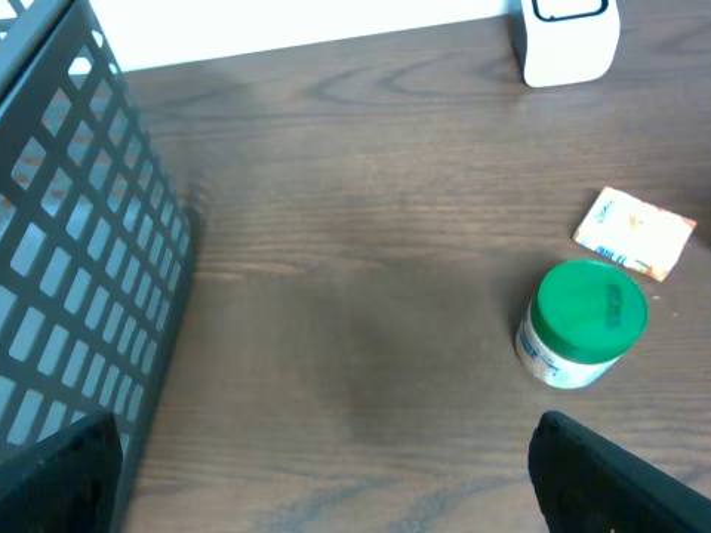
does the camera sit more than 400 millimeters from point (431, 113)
yep
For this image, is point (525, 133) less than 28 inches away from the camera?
yep
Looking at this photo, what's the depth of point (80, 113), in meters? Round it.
0.26 meters
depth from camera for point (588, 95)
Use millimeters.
521 millimeters
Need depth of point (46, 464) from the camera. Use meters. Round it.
0.07 meters
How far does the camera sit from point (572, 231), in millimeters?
441 millimeters
